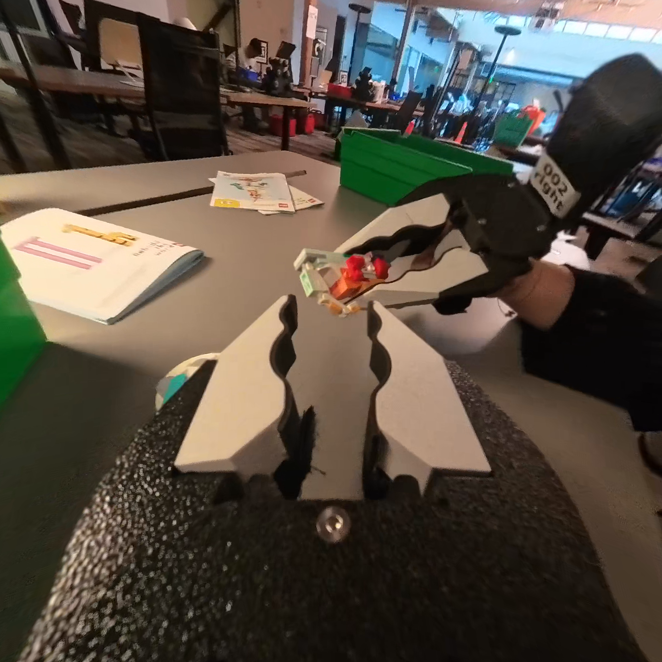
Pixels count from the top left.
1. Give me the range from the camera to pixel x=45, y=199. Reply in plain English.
The distance between the camera and pixel x=45, y=199 comes out to 34.5 centimetres.
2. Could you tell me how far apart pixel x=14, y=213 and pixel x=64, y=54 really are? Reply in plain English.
Pixel x=14, y=213 and pixel x=64, y=54 sit about 496.4 centimetres from each other.
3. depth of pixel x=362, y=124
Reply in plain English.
In this image, the depth of pixel x=362, y=124 is roughly 375.9 centimetres.
